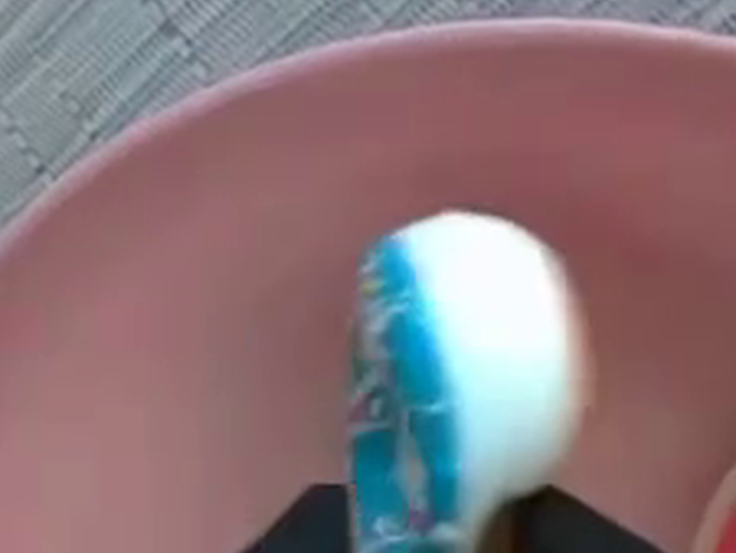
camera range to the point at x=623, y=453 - 14 centimeters
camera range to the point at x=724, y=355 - 13 centimeters
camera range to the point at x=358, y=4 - 15 centimeters
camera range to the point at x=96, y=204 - 13 centimeters
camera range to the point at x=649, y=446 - 14 centimeters
